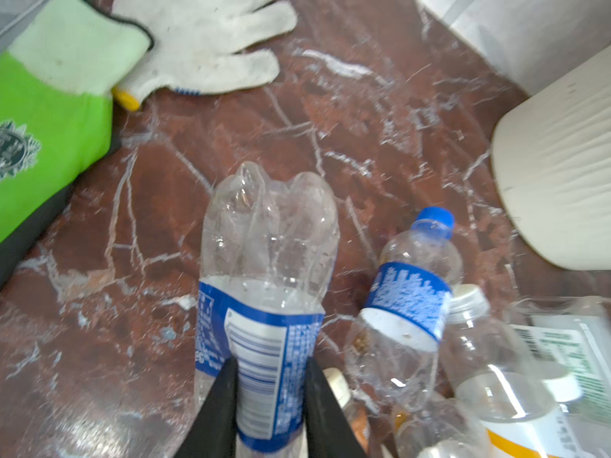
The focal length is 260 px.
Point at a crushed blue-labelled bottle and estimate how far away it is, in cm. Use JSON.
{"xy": [275, 328], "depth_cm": 8.0}
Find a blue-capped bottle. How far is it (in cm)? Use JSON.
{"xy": [395, 334], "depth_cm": 17.8}
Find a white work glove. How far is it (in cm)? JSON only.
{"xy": [201, 31], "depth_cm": 24.0}
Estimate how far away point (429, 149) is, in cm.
30.5
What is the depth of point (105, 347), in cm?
17.4
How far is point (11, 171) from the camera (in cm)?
16.5
